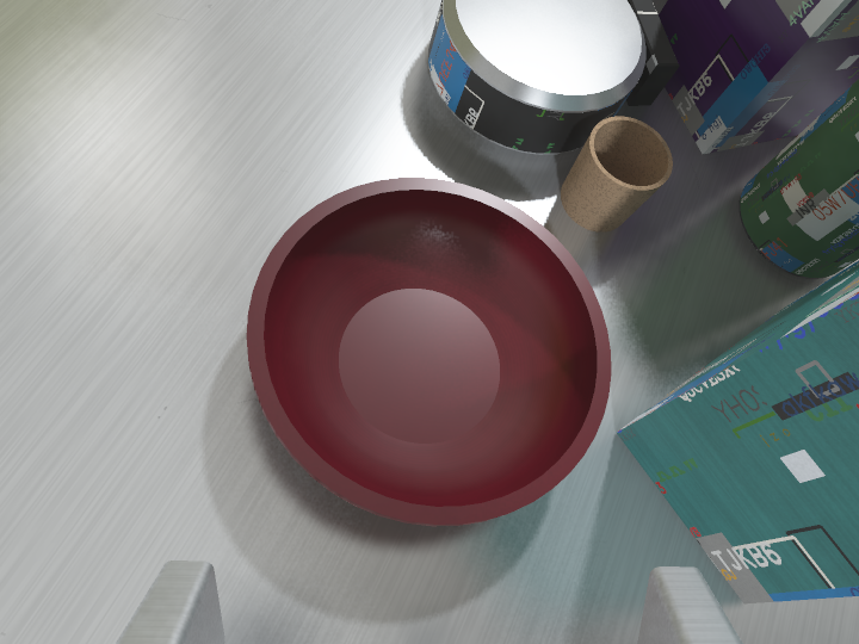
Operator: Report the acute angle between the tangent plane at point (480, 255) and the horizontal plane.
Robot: approximately 38 degrees
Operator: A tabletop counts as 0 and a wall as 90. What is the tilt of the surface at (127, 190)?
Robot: approximately 0 degrees
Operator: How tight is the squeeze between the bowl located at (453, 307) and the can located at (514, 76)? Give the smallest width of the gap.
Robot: approximately 44 mm
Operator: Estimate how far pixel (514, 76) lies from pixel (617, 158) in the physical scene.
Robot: approximately 56 mm
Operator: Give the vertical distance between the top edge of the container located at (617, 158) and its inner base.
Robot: approximately 30 mm
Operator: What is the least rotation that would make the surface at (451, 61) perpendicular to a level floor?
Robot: approximately 0 degrees
